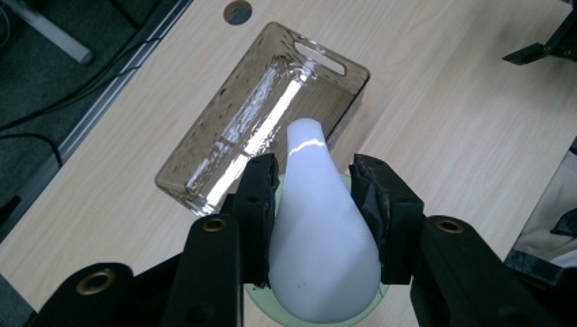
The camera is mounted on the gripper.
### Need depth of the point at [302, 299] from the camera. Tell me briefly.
Looks like 7.8 centimetres.

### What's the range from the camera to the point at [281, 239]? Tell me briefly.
Estimated at 8.5 centimetres.

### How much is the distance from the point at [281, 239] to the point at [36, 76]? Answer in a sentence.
I'd say 172.1 centimetres.

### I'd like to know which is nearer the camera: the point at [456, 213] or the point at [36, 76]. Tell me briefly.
the point at [456, 213]

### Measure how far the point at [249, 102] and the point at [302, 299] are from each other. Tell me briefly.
Looks like 39.5 centimetres.

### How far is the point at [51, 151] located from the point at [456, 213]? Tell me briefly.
Close to 148.0 centimetres.

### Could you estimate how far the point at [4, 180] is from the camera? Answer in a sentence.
I'd estimate 122.7 centimetres.

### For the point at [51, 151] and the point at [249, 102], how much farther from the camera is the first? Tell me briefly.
Estimated 77.8 centimetres.

